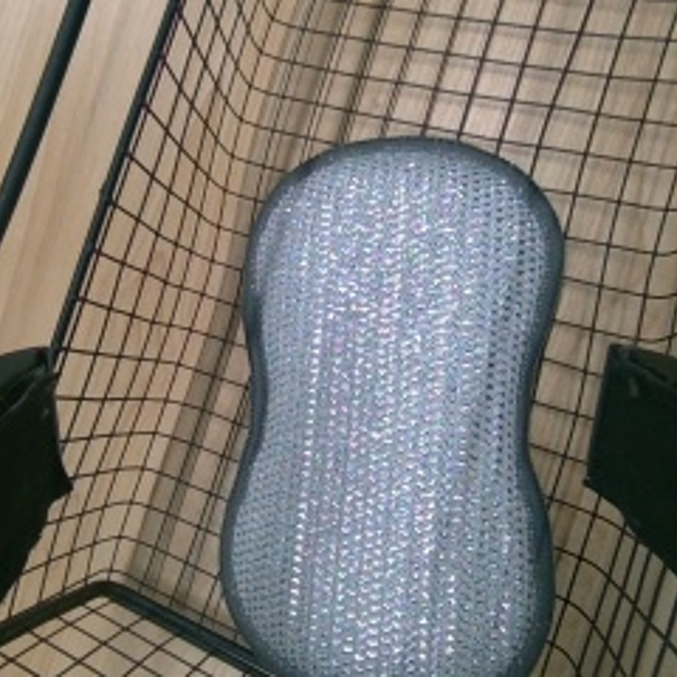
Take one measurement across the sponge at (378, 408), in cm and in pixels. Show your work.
Real size: about 8.3 cm
Endpoints: (252, 404), (528, 413)
Size in the image = sqrt((528 - 252)^2 + (413 - 404)^2) = 276 px
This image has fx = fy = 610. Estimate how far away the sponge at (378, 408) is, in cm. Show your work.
Depth = focal length * real size / size in the image = 610 * 8.3 / 276 = 18.3 cm
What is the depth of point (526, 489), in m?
0.171
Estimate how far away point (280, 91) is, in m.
0.228
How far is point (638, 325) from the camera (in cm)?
18.1
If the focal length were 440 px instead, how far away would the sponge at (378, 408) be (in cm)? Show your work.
Depth = focal length * real size / size in the image = 440 * 8.3 / 276 = 13.2 cm
